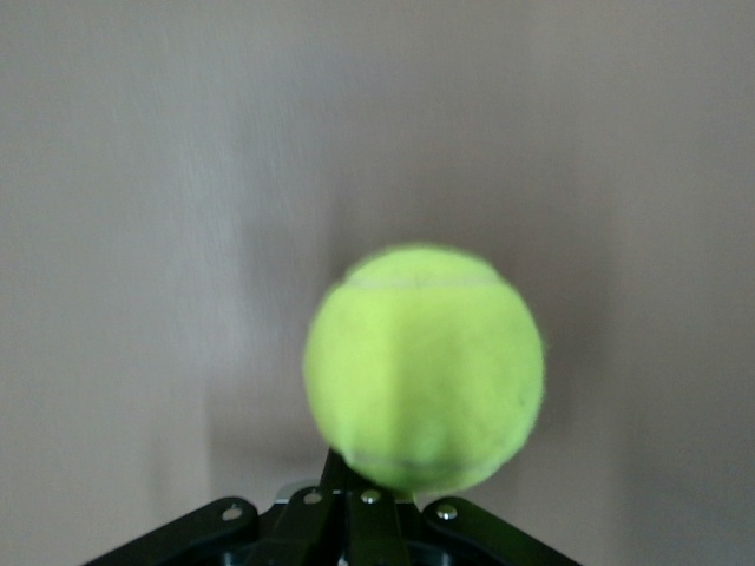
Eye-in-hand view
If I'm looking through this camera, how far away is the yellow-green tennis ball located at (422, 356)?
11.5 centimeters from the camera.
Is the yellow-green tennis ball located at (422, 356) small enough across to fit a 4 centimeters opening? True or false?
False
